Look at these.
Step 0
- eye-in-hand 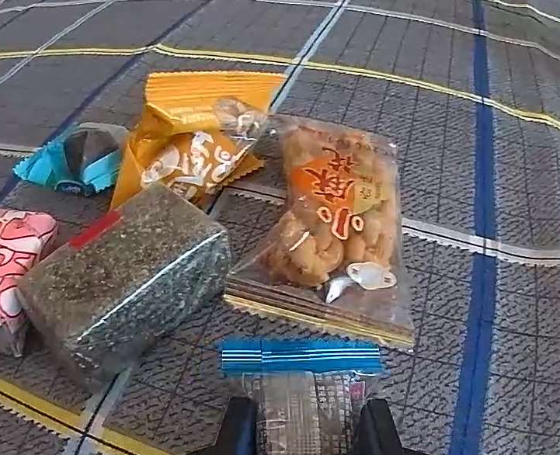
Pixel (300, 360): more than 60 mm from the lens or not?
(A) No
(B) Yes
B
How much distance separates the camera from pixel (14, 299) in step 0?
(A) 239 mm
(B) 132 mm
B
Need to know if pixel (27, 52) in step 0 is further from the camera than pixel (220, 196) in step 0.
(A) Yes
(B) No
A
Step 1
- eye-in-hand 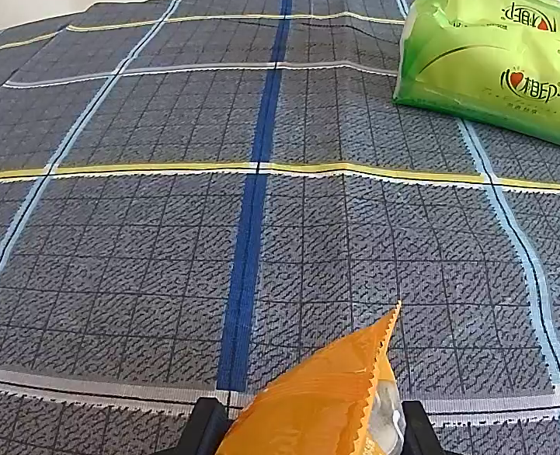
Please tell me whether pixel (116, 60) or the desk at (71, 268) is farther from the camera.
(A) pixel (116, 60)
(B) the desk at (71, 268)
A
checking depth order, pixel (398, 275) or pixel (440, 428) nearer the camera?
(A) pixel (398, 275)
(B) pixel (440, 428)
B
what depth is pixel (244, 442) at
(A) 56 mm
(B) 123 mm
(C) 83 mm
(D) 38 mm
C
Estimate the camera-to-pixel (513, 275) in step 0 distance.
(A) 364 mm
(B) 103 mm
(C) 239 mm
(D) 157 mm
D
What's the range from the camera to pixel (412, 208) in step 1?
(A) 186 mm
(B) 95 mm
A
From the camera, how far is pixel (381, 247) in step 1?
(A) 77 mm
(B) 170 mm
B
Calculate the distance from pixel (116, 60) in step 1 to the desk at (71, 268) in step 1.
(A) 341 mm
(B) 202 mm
B
